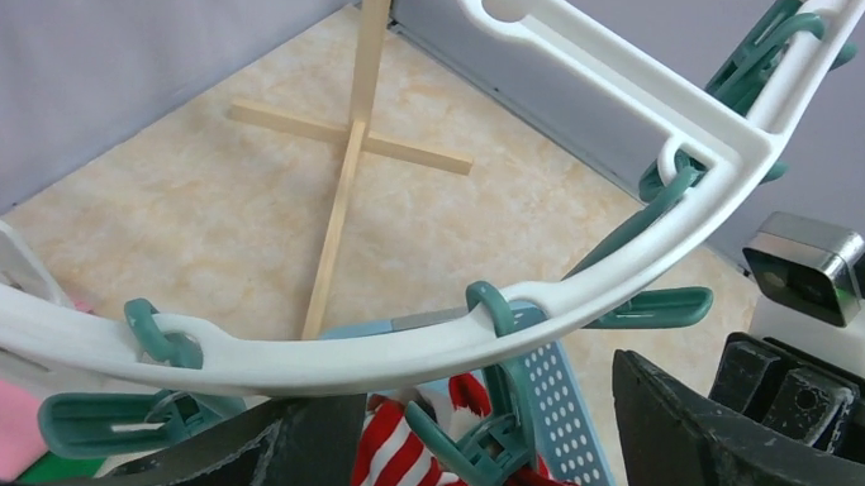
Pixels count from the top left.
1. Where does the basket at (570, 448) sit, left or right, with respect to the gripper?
Right.
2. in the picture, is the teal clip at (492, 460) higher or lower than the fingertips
Lower.
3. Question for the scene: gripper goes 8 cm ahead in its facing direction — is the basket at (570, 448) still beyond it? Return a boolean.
True
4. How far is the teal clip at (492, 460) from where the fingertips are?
0.027 m.
